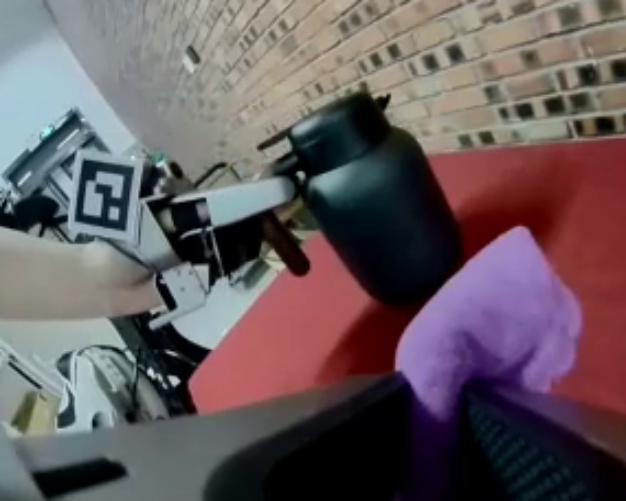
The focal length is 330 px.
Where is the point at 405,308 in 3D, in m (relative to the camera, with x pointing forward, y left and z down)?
(0.370, -0.102, 0.069)

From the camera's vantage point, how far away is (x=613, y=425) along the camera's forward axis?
0.055m

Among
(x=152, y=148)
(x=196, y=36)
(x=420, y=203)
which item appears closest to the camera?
(x=420, y=203)

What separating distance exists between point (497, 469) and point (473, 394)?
0.024 meters

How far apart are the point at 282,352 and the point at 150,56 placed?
2559 mm

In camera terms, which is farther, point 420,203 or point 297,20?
point 297,20

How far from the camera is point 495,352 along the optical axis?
101 millimetres

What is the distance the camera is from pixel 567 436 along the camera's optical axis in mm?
57

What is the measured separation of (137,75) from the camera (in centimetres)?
288.7

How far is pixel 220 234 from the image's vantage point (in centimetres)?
31.9

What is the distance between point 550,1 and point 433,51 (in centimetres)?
31.0

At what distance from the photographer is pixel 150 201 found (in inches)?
10.70

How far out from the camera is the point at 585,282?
227 mm

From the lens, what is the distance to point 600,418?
60 millimetres

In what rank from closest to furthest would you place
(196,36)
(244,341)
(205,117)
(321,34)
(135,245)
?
(135,245) → (244,341) → (321,34) → (196,36) → (205,117)

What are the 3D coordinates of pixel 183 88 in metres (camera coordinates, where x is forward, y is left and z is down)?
(2.177, 0.937, -1.049)

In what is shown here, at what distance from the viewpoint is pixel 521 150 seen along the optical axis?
415mm

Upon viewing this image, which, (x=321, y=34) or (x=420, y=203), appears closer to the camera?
(x=420, y=203)

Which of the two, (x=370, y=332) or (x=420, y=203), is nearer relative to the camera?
(x=420, y=203)

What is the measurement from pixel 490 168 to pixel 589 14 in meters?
0.350

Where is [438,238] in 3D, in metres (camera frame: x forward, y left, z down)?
(0.322, -0.126, -0.011)

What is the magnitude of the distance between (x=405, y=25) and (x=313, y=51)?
0.398 metres

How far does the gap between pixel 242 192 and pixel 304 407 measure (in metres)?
0.228
